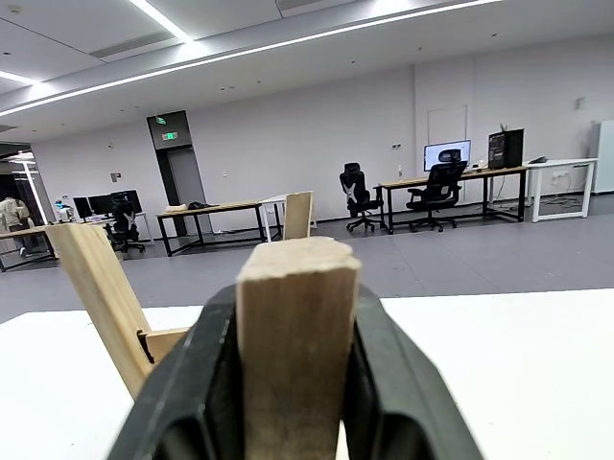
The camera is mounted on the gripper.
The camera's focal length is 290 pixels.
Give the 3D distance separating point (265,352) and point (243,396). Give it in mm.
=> 13 millimeters
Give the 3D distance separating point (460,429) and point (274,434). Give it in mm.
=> 41 millimeters
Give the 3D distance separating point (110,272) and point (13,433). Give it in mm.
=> 284 millimeters
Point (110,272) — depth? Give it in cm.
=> 21.1 centimeters
